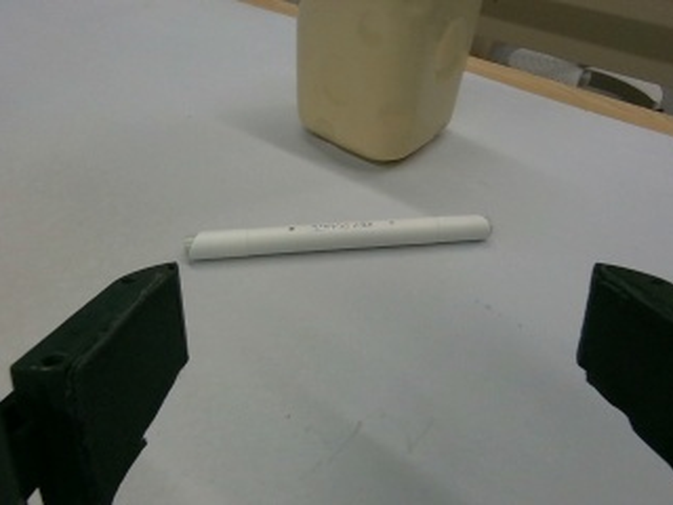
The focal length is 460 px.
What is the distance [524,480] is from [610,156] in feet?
0.776

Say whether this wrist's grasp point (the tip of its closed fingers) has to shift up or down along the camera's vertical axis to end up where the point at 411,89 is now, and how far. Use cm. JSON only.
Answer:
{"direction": "up", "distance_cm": 9.0}

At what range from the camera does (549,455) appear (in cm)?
15.0

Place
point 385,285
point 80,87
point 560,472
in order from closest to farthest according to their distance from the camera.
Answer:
point 560,472 < point 385,285 < point 80,87

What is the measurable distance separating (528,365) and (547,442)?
0.031 metres

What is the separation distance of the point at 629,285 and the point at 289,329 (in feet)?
0.410

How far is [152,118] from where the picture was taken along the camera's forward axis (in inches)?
11.73

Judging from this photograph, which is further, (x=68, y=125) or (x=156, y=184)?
(x=68, y=125)

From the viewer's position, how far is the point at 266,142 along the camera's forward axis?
284 mm

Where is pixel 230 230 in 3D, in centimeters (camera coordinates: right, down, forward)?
(-4.9, -1.0, 21.0)

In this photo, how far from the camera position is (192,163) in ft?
0.863

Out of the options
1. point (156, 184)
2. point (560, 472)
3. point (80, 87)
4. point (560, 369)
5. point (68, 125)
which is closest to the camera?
point (560, 472)

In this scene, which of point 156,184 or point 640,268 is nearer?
point 640,268

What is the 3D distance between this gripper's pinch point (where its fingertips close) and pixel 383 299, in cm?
8.6

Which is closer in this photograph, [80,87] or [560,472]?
[560,472]

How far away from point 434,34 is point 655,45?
1.260 metres

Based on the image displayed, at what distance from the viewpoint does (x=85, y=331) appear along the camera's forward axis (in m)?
0.069

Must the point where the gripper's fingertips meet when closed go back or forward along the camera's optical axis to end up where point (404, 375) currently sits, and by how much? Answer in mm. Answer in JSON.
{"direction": "forward", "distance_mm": 57}

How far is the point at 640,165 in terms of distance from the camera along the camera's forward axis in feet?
0.956

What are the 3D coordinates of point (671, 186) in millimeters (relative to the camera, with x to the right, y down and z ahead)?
(205, -41, 276)

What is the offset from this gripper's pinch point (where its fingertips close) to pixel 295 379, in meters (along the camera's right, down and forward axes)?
(-0.024, 0.040, 0.054)

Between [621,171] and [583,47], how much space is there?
3.879 ft

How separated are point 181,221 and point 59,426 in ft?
0.566

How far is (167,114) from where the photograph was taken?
0.996 feet

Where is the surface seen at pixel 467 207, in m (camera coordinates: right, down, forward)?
(0.071, -0.025, 0.247)

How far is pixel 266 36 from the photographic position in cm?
41.8

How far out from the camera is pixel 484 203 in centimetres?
25.1
